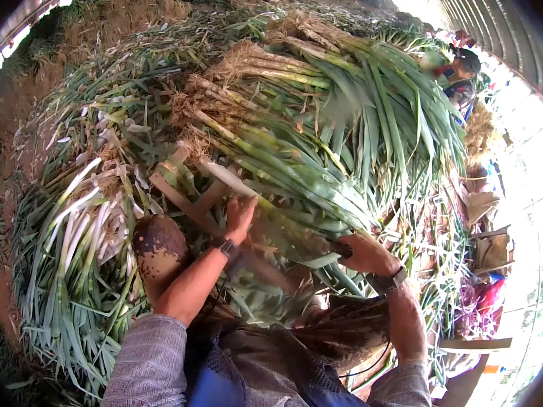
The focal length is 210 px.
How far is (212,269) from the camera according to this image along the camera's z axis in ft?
1.310

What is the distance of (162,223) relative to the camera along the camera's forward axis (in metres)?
0.379

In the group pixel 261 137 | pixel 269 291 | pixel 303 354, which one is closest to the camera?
pixel 303 354

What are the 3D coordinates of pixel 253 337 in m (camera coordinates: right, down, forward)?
(-0.038, 0.302, 0.398)

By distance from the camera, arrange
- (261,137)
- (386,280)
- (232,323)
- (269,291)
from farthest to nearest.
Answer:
(269,291), (261,137), (232,323), (386,280)

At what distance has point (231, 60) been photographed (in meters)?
0.545

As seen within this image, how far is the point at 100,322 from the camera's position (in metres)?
0.443

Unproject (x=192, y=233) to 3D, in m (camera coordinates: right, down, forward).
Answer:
(-0.322, 0.122, 0.802)

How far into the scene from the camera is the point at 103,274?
2.067ft

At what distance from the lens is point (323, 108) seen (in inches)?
22.99

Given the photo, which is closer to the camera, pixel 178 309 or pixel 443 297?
pixel 178 309

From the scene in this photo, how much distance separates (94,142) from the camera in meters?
0.711

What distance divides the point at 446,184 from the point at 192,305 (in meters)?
2.141

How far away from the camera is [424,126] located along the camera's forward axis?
0.449 m

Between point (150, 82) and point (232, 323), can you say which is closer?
point (232, 323)

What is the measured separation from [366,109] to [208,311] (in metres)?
0.680

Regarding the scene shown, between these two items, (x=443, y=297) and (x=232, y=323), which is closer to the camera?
(x=232, y=323)

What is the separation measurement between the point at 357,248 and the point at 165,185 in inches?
21.32

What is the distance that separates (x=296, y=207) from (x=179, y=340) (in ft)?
1.367

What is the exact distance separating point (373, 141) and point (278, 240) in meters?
0.413

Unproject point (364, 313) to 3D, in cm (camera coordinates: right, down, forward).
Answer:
(22.3, 25.9, 41.1)

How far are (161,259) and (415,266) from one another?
126.6 cm

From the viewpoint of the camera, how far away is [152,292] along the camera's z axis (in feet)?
1.159
